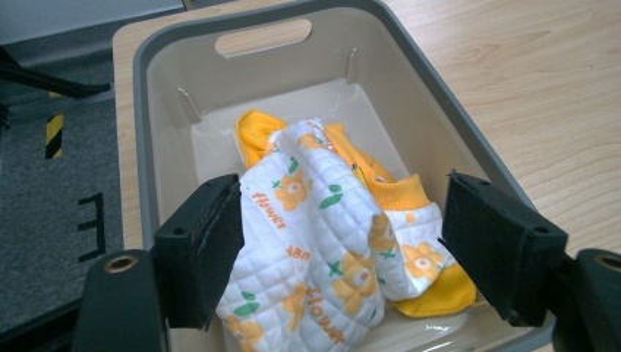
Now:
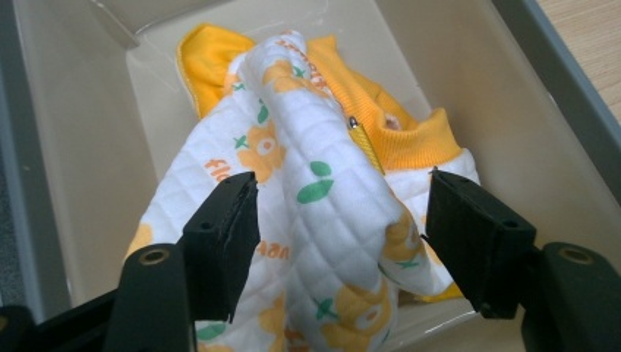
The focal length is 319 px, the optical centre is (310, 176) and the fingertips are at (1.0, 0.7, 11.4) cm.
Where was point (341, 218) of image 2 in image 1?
[347, 212]
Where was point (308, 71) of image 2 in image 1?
[325, 141]
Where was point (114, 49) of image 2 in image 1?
[185, 122]
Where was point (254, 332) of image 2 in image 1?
[277, 313]
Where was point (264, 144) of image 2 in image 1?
[292, 186]
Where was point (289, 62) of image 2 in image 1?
[314, 134]
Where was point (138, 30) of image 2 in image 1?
[203, 111]
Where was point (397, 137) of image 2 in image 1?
[384, 187]
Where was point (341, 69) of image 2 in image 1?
[347, 144]
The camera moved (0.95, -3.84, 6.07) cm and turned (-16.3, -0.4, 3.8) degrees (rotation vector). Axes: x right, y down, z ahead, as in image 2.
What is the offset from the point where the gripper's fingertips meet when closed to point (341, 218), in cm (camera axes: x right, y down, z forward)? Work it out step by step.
Same point in image 1: (347, 212)
Lens distortion: small
Without the rotation = (347, 212) rotated by (16.3, 0.4, -3.8) degrees = (349, 118)
Disparity in y = 118 − 218 = -100 px
Pixels from centre = 118 − 176 = -58 px
Depth = (focal length × move down − pixels from centre × move ahead) / disparity = (319 × (-3.84) − (-58) × 6.07) / (-100) = (-1224.96 − (-352.06)) / (-100) = -872.9 / (-100) = 8.7 cm
Right of the camera = (x − centre x) × depth / focal length = (341 − 310) × 8.7 / 319 = 0.8 cm
Down from the camera = (y − centre y) × depth / focal length = (218 − 176) × 8.7 / 319 = 1.1 cm
Offset = (right, down, depth) − fingertips = (0.8, 1.1, 8.7) − (1.0, 0.7, 11.4) = (-0.2, 0.4, -2.7) cm
Would closing now pinch that exact spot? maybe
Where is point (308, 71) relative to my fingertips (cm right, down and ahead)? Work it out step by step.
Same point in image 1: (325, 141)
Lens distortion: small
Without the rotation = (325, 141) rotated by (16.3, 0.4, -3.8) degrees = (323, 42)
Disparity in y = 42 − 71 = -29 px
Pixels from centre = 42 − 176 = -134 px
Depth = (focal length × move down − pixels from centre × move ahead) / disparity = (319 × (-3.84) − (-134) × 6.07) / (-29) = (-1224.96 − (-813.38)) / (-29) = -411.58 / (-29) = 14.2 cm
Right of the camera = (x − centre x) × depth / focal length = (308 − 310) × 14.2 / 319 = -0.1 cm
Down from the camera = (y − centre y) × depth / focal length = (71 − 176) × 14.2 / 319 = -4.7 cm
Offset = (right, down, depth) − fingertips = (-0.1, -4.7, 14.2) − (1.0, 0.7, 11.4) = (-1.1, -5.4, 2.8) cm
Would closing now pinch that exact spot? no
